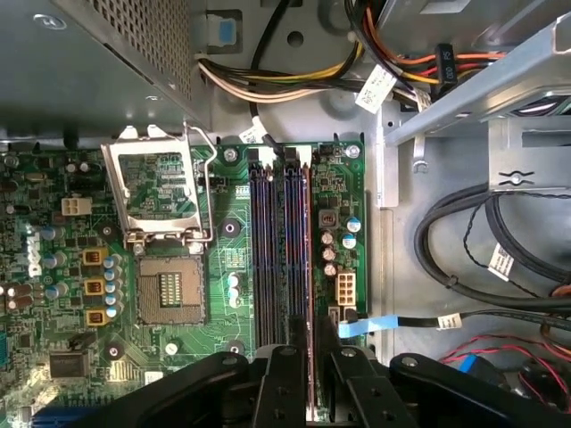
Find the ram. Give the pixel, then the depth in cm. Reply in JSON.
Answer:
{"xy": [310, 268], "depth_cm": 19.4}

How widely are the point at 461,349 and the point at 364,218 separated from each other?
0.355 feet

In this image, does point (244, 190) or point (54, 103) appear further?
point (244, 190)

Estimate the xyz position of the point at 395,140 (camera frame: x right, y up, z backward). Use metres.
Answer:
(0.059, 0.041, -0.188)

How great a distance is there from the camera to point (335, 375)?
11.0 centimetres

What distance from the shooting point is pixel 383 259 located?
8.84 inches

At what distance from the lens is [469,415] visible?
3.41 inches

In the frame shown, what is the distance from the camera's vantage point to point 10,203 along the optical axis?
21.2cm

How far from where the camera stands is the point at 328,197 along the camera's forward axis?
0.209m

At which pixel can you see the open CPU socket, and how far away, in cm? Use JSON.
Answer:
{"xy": [170, 285], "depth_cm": 21.3}

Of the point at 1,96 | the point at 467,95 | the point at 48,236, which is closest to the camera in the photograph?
the point at 467,95

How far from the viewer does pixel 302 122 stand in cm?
21.8

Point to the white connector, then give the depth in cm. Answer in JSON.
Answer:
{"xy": [345, 287], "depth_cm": 20.2}

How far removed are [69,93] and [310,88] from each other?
127mm

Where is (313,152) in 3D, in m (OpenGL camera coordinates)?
(0.016, 0.037, -0.199)

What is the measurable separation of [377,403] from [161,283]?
16.2cm

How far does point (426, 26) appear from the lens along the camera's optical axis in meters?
0.165

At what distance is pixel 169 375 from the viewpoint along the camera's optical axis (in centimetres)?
9.7

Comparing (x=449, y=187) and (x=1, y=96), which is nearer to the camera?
(x=1, y=96)

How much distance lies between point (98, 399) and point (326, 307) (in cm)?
15.6
